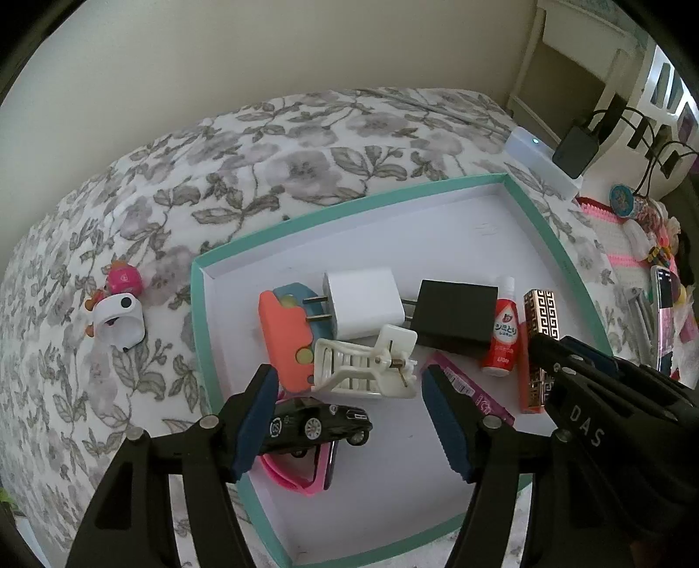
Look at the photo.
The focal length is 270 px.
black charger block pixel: (455, 315)
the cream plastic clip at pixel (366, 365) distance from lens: 12.4 centimeters
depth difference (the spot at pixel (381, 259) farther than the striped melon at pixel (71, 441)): striped melon not found
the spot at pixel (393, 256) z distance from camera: 20.2 centimeters
